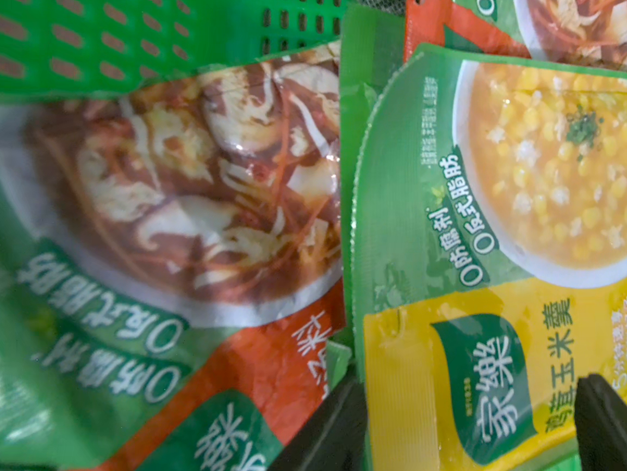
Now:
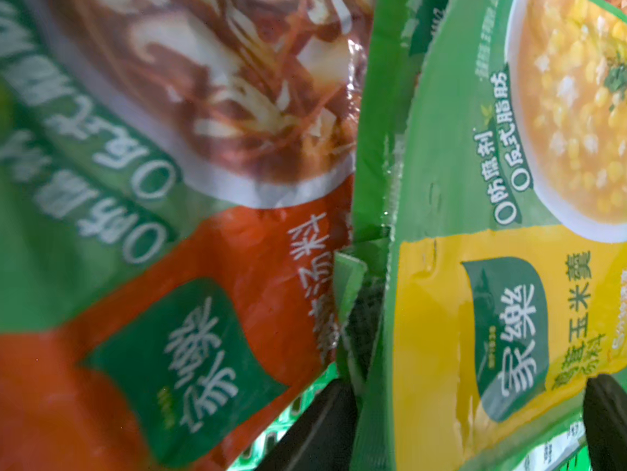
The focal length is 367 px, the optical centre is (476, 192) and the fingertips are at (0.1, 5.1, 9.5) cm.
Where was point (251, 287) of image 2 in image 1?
[267, 386]
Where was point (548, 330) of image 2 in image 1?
[528, 378]
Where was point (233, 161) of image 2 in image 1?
[233, 296]
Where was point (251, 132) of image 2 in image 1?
[246, 268]
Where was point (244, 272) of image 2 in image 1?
[259, 376]
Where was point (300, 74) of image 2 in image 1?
[292, 197]
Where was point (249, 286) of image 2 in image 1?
[266, 385]
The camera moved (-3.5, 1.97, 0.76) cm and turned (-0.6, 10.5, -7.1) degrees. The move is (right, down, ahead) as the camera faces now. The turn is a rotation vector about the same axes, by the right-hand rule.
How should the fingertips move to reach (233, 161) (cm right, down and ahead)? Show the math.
Match in image 1: (233, 296)
Lens distortion: small
With the camera's turn undone = (233, 296) rotated by (0.6, -10.5, 7.1) degrees = (109, 268)
Disparity in x = 109 - 233 = -124 px
Pixels from centre = 109 - 476 = -367 px
Depth = (focal length × move right - pixels from centre × move ahead) / disparity = (367 × (-3.5) - (-367) × 0.76) / (-124) = (-1284.5 - (-278.92)) / (-124) = -1005.58 / (-124) = 8.1 cm
Right of the camera = (x - centre x) × depth / focal length = (233 - 476) × 8.1 / 367 = -5.4 cm
Down from the camera = (y - centre y) × depth / focal length = (161 - 192) × 8.1 / 367 = -0.7 cm
Offset = (right, down, depth) - fingertips = (-5.4, -0.7, 8.1) - (0.1, 5.1, 9.5) = (-5.5, -5.8, -1.4) cm
Would closing now pinch that exact spot? no
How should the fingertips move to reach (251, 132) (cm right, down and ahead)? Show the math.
Match in image 1: (246, 268)
Lens distortion: small
With the camera's turn undone = (246, 268) rotated by (0.6, -10.5, 7.1) degrees = (130, 237)
Disparity in x = 130 - 251 = -121 px
Pixels from centre = 130 - 476 = -346 px
Depth = (focal length × move right - pixels from centre × move ahead) / disparity = (367 × (-3.5) - (-346) × 0.76) / (-121) = (-1284.5 - (-262.96)) / (-121) = -1021.54 / (-121) = 8.4 cm
Right of the camera = (x - centre x) × depth / focal length = (251 - 476) × 8.4 / 367 = -5.1 cm
Down from the camera = (y - centre y) × depth / focal length = (132 - 192) × 8.4 / 367 = -1.4 cm
Offset = (right, down, depth) - fingertips = (-5.1, -1.4, 8.4) - (0.1, 5.1, 9.5) = (-5.2, -6.5, -1.1) cm
Would closing now pinch that exact spot? no
